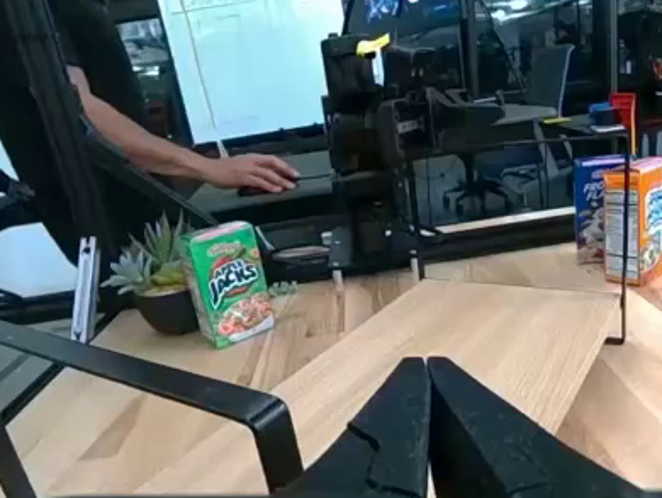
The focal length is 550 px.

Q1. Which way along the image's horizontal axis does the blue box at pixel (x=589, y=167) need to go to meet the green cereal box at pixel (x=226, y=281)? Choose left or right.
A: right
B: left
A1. B: left

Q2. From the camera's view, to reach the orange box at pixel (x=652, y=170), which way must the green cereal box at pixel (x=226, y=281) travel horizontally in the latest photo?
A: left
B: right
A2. B: right

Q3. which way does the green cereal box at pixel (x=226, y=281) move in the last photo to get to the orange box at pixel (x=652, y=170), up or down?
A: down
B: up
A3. B: up

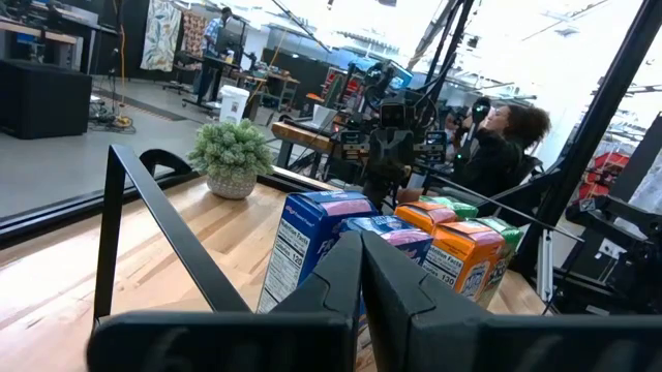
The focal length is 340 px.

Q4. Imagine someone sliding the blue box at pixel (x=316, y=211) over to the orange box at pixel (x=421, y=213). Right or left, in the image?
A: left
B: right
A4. B: right

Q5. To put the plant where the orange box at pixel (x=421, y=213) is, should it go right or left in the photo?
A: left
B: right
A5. B: right

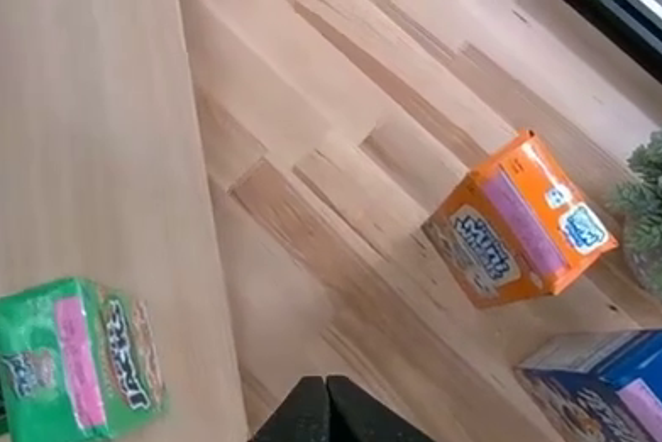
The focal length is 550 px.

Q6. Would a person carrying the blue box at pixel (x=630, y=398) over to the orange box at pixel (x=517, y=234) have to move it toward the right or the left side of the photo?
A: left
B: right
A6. A: left

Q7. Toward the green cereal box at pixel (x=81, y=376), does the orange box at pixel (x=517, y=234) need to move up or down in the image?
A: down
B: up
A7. A: down

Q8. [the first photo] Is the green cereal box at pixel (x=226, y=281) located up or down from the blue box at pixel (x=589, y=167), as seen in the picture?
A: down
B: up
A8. A: down

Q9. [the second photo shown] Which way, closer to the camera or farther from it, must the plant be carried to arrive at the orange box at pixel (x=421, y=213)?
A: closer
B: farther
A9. A: closer

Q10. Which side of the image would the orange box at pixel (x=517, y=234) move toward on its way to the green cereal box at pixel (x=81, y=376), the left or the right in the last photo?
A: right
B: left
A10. B: left

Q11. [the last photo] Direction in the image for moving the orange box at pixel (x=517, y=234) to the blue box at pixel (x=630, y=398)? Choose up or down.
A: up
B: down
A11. B: down

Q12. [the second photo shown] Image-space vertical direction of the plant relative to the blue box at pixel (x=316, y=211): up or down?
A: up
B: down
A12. A: up

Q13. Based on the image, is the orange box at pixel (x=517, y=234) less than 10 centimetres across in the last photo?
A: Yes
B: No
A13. A: Yes

